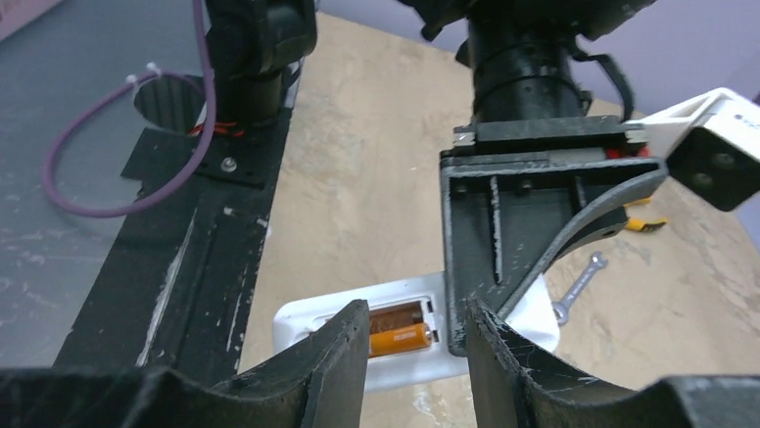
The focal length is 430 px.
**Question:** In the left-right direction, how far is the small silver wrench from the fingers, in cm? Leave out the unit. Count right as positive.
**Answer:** 20.8

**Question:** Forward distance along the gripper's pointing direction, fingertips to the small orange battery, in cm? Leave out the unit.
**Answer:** 1.1

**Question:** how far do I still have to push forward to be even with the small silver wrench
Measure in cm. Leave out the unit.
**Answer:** 23.6

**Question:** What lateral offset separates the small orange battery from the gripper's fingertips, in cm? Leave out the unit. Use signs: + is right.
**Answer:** -0.3

